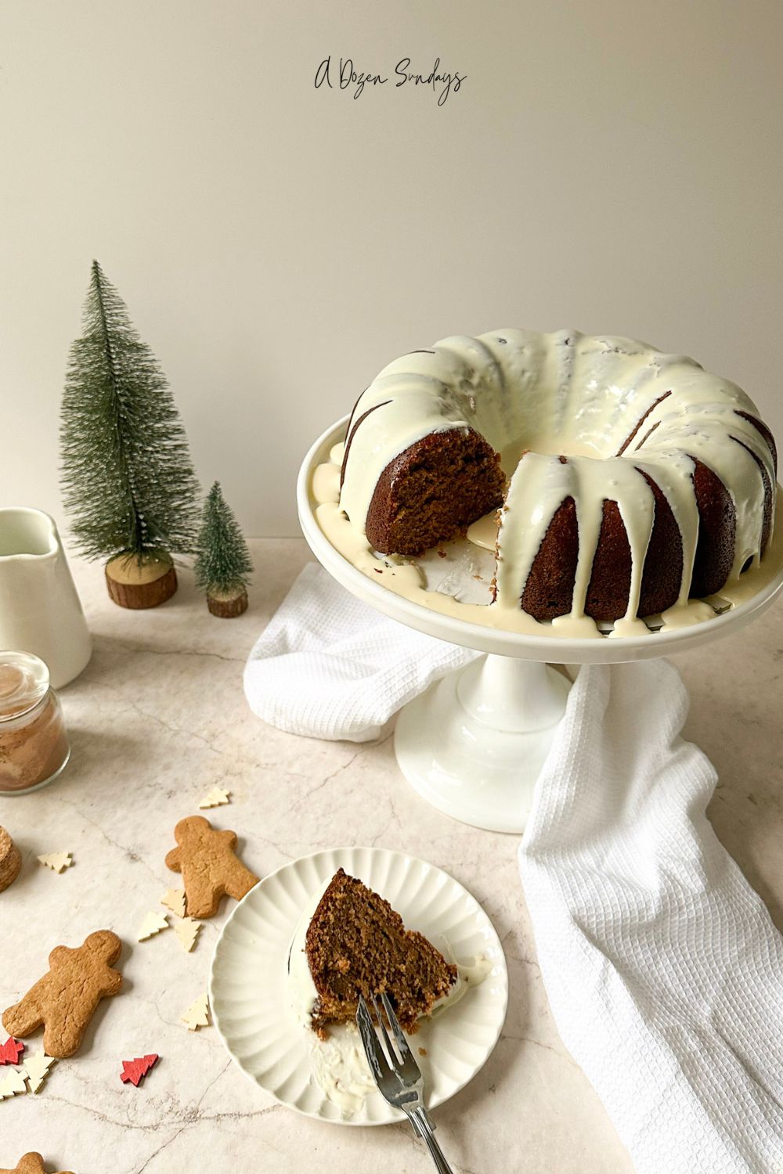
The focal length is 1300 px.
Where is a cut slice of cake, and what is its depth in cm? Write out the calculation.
Location: (370, 957)
Opposite edges: (315, 911), (431, 1010)
Span in pixels = sqrt((431 - 315)**2 + (1010 - 911)**2) = 153 px
Real span ~ 7.8 cm
Depth = focal length * real span / span in pixels = 1300 * 7.8 / 153 = 66.3 cm
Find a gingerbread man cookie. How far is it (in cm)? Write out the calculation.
Location: (208, 866)
Opposite edges: (188, 817), (216, 911)
Span in pixels = sqrt((216 - 188)**2 + (911 - 817)**2) = 98 px
Real span ~ 5.6 cm
Depth = focal length * real span / span in pixels = 1300 * 5.6 / 98 = 74.3 cm
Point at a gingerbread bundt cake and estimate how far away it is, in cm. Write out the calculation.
Location: (564, 467)
Opposite edges: (350, 432), (773, 506)
Span in pixels = sqrt((773 - 350)**2 + (506 - 432)**2) = 429 px
Real span ~ 23.4 cm
Depth = focal length * real span / span in pixels = 1300 * 23.4 / 429 = 70.9 cm
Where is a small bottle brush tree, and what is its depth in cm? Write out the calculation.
Location: (126, 455)
Opposite edges: (95, 261), (147, 606)
Span in pixels = sqrt((147 - 95)**2 + (606 - 261)**2) = 349 px
Real span ~ 23.8 cm
Depth = focal length * real span / span in pixels = 1300 * 23.8 / 349 = 88.7 cm
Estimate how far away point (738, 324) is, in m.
0.908
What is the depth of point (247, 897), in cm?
71.3
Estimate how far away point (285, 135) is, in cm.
83.2
